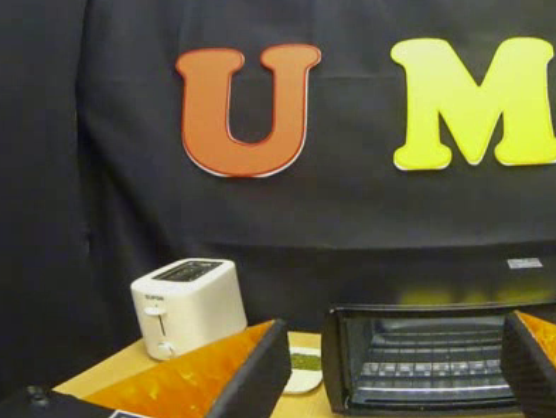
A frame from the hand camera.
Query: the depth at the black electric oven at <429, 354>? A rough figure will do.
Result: 604 millimeters
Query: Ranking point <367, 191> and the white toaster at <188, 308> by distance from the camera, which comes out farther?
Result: point <367, 191>
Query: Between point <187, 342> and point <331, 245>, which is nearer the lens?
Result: point <187, 342>
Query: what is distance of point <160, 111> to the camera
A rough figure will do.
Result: 899 millimeters
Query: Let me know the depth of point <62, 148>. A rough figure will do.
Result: 889 millimeters
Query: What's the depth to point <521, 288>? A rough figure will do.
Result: 470 millimeters
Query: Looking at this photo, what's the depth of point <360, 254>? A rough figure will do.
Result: 836 millimeters
